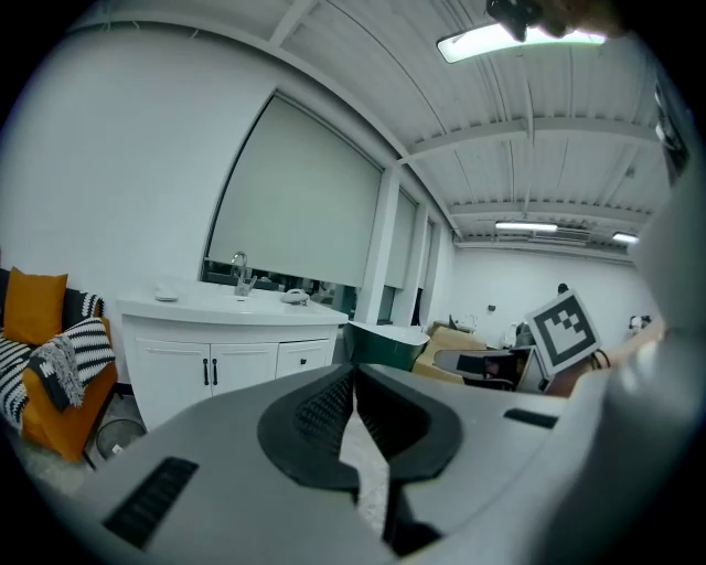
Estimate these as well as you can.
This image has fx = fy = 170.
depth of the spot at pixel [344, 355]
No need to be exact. I'd say 168 cm.
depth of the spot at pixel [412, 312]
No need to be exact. I'd say 262 cm.
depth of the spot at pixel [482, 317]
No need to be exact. I'd say 353 cm.
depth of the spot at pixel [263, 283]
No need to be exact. I'd say 138 cm.
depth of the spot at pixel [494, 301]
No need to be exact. I'd say 340 cm.
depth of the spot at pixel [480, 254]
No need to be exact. I'd say 379 cm.
